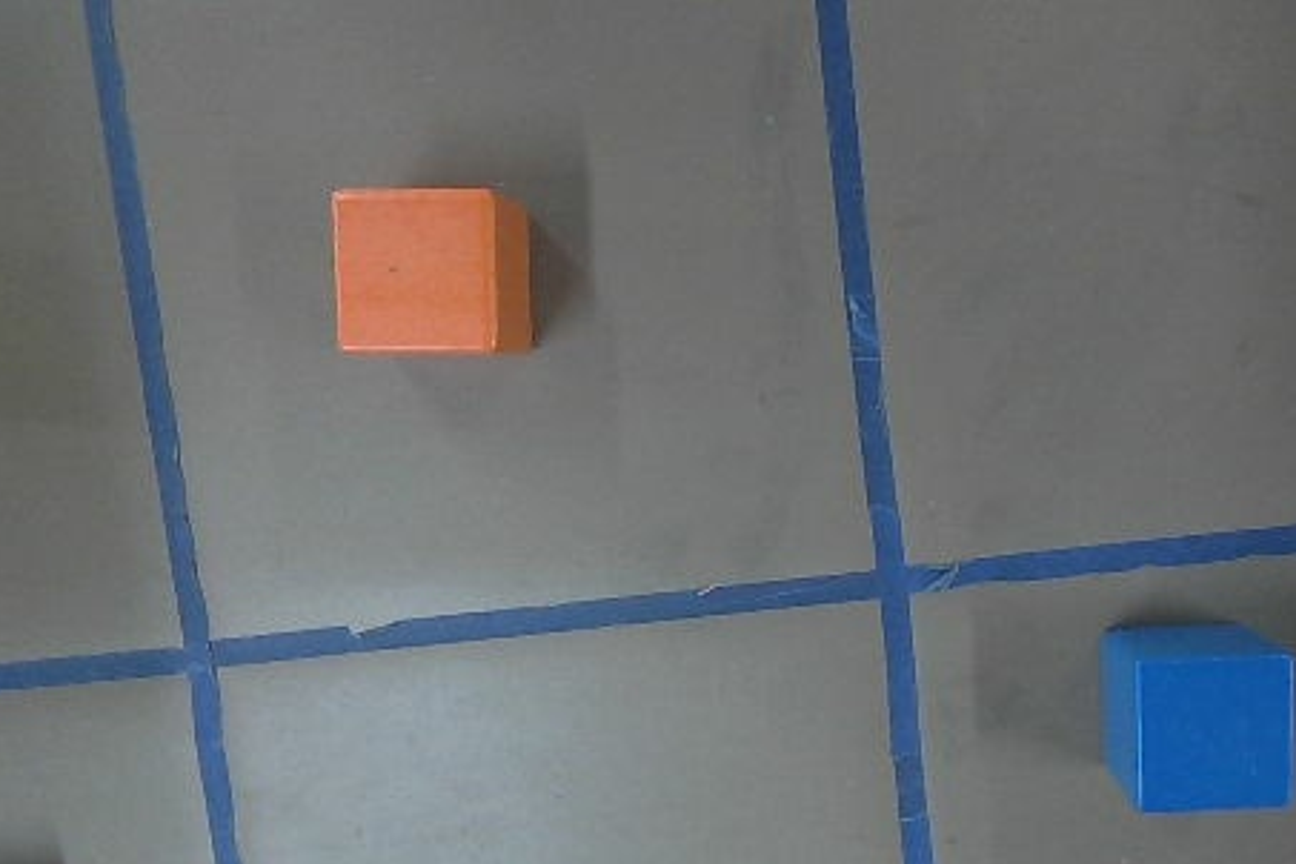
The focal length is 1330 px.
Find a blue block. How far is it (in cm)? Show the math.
Location: (1194, 696)
Edge pixels: (1198, 627), (1198, 811)
Size in the image = 811 - 627 = 184 px
True size ~ 5.9 cm
Depth = focal length * true size / size in the image = 1330 * 5.9 / 184 = 42.6 cm
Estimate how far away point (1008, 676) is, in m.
0.459
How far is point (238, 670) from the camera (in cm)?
46.8
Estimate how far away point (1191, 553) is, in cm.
45.1
